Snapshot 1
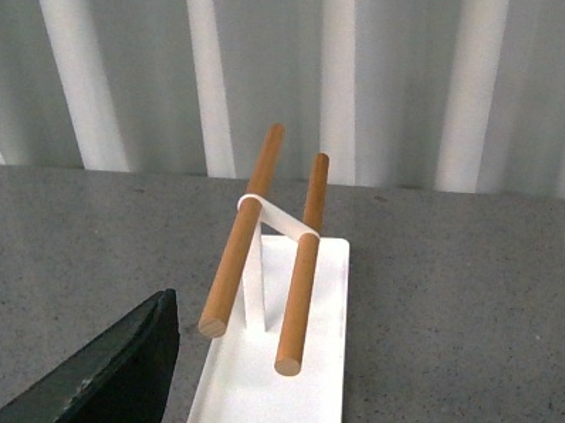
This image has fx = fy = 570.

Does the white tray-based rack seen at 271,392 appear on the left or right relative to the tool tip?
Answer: left
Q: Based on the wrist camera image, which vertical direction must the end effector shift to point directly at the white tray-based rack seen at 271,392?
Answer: down
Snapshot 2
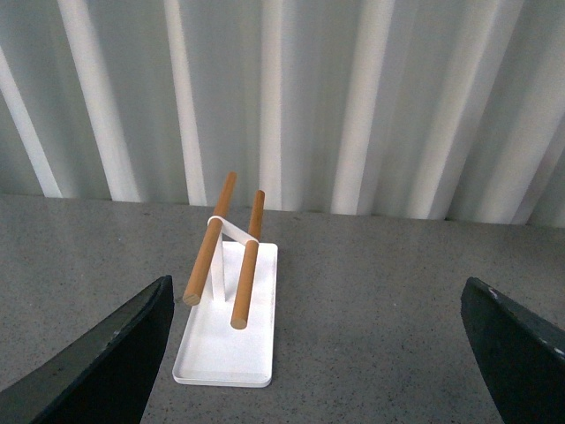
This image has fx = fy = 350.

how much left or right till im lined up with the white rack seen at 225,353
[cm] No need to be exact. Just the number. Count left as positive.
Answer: 8
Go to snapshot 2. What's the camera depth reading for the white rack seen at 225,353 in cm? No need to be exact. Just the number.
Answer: 41
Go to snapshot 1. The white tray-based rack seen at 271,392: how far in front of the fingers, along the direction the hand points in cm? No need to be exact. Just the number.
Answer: 22
